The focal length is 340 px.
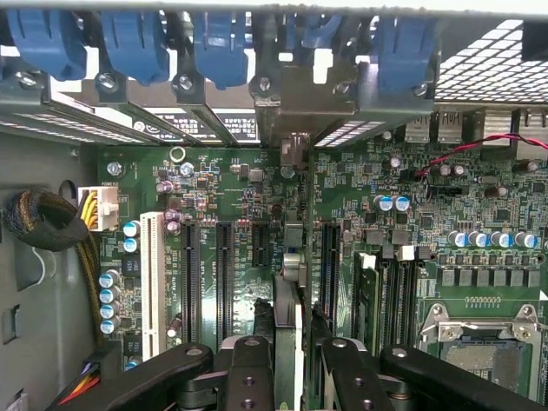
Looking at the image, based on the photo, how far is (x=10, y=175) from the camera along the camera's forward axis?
14.0 centimetres

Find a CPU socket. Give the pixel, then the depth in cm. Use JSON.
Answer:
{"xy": [486, 345], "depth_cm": 20.6}

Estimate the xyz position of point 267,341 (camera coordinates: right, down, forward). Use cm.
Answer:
(-0.2, 4.3, 10.8)

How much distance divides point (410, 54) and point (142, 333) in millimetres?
200

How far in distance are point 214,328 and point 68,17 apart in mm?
172

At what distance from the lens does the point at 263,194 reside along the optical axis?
19.9 centimetres

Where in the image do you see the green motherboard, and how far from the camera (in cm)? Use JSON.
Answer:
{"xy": [229, 184], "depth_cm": 19.9}

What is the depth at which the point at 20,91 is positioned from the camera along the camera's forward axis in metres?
0.09

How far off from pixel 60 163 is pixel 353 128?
0.15m

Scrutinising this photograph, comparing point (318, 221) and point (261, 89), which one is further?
point (318, 221)

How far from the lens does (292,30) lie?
0.257ft

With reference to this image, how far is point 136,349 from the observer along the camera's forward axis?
201mm

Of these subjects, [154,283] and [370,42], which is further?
[154,283]

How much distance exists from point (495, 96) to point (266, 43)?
12.1cm

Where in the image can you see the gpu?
(290, 266)

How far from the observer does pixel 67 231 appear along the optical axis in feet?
0.49

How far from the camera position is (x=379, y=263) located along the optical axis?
0.19 m

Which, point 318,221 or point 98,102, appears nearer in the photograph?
point 98,102

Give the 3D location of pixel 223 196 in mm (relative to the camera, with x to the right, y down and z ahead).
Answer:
(-29, -5, 199)

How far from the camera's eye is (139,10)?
49mm
